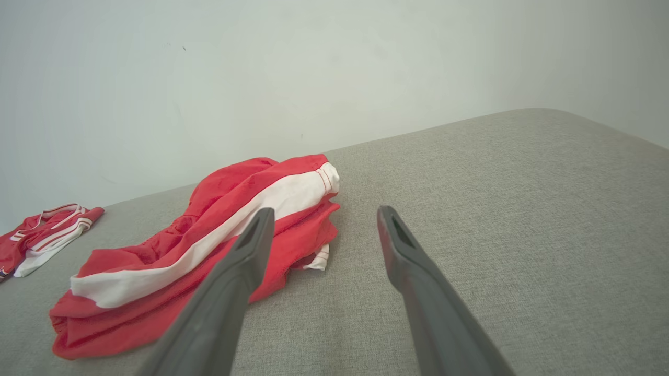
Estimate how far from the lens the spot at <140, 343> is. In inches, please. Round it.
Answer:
8 inches
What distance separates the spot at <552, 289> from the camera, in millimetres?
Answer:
173 millimetres
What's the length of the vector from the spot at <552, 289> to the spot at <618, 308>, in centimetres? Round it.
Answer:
4 centimetres
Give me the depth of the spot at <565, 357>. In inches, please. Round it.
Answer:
6 inches
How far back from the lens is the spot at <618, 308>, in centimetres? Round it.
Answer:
15 centimetres
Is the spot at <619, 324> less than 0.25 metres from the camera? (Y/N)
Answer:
Y
